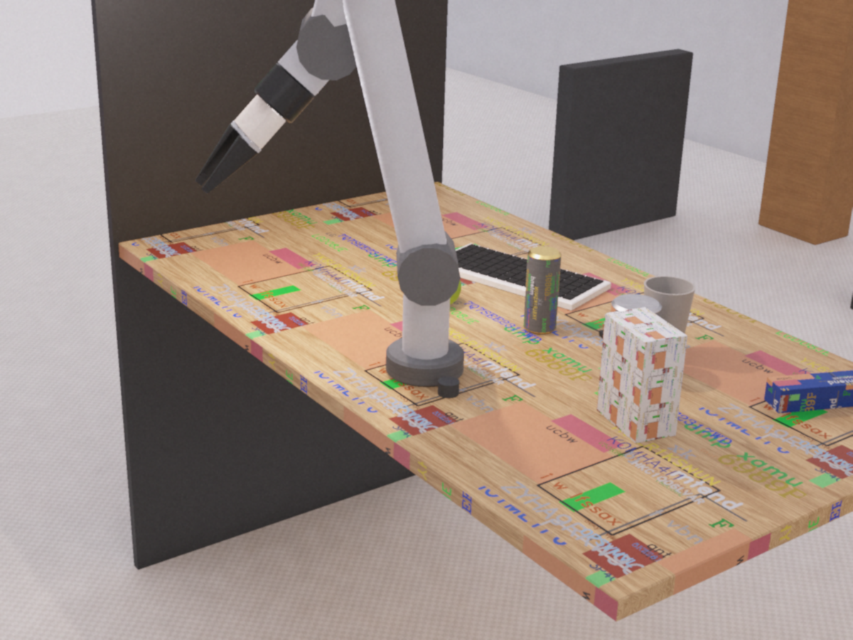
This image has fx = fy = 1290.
- How far does the camera sit from the cap located at (448, 387)?
a) 2.9 ft
b) 6.0 ft
- b
- Guess how far the keyboard located at (514, 274) is from the lens.
a) 7.4 ft
b) 3.8 ft
c) 2.0 ft
- a
- I'm wondering how far the cap located at (448, 387) is from the can located at (542, 290).
a) 0.9 ft
b) 0.5 ft
- a
- What distance is there between the keyboard located at (514, 274) and the box located at (641, 374)?
a) 7.6 ft
b) 1.9 ft
c) 3.8 ft
d) 14.9 ft
- b
- Quick one: depth of the surface at (772, 377)?
a) 1.6 ft
b) 6.1 ft
c) 3.1 ft
- b
